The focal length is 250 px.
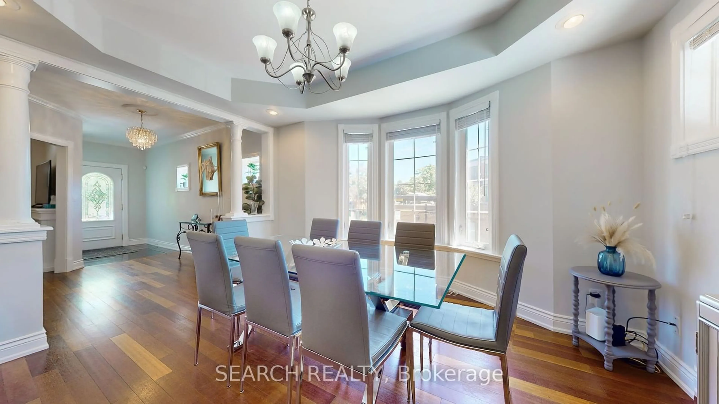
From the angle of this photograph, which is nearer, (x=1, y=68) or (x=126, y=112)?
(x=1, y=68)

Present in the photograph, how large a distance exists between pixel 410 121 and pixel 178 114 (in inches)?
154

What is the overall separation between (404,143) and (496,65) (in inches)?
61.0

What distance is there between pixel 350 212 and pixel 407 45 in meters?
2.40

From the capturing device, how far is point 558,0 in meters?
1.65

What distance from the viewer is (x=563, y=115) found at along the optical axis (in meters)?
2.24

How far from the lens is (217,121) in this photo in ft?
13.5

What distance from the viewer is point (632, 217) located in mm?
1768

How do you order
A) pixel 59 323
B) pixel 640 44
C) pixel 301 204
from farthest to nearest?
pixel 301 204 > pixel 59 323 > pixel 640 44

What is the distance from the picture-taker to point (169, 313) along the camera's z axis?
2.63 metres

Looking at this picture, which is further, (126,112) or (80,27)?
(126,112)

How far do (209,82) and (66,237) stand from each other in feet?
12.4

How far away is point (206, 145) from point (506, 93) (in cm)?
534

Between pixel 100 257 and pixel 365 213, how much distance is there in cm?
562

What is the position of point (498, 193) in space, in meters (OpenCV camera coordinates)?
(1.52, -0.09, 2.73)

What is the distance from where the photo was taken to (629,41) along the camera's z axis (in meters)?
2.04

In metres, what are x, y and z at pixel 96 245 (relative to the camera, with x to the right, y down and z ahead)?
(-6.29, 1.04, 5.99)

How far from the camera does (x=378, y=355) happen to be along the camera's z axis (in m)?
1.24

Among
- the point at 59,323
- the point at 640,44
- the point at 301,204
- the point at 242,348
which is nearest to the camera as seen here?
the point at 242,348

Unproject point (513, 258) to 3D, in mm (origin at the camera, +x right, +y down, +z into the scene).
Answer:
(772, 281, 1254)

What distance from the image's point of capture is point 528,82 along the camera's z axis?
8.02ft

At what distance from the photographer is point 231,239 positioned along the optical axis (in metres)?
2.69

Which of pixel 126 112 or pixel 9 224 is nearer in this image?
pixel 9 224
